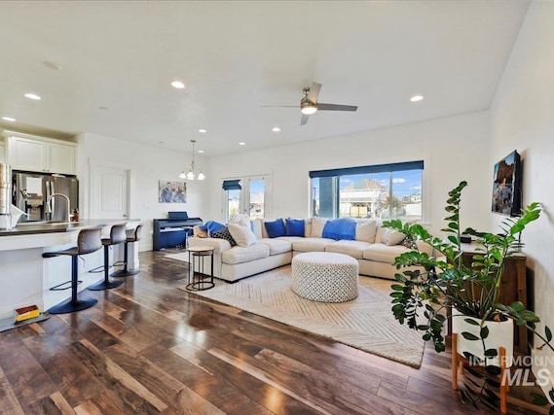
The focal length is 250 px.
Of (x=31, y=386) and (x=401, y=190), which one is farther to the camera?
(x=401, y=190)

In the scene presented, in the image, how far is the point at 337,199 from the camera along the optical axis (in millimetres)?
5868

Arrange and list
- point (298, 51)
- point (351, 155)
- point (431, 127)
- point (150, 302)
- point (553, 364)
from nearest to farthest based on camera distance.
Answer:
point (553, 364), point (298, 51), point (150, 302), point (431, 127), point (351, 155)

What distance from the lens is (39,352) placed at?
2.03 meters

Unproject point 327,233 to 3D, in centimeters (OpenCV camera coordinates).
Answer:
(107, 55, 536)

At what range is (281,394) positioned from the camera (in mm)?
1596

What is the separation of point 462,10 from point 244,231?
3608 mm

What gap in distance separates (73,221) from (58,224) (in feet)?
2.40

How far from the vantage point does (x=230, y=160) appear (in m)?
7.66

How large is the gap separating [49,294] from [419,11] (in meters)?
4.57

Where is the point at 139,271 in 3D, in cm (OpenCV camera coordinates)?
(-238, 112, 441)

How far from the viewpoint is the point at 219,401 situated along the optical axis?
153 cm

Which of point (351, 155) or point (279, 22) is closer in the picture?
point (279, 22)

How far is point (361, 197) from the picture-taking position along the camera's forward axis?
5.55 meters

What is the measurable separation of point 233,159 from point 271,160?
140 centimetres

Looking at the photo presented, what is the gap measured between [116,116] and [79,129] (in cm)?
144

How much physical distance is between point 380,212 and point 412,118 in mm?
1889

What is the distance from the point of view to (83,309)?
2836 mm

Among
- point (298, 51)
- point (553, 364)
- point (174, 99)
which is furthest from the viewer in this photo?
point (174, 99)

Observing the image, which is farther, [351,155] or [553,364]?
[351,155]

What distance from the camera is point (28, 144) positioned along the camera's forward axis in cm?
494

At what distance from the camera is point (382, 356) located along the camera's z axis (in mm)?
1996

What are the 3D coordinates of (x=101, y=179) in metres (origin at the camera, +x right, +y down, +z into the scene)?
(-3.91, -0.63, 5.68)
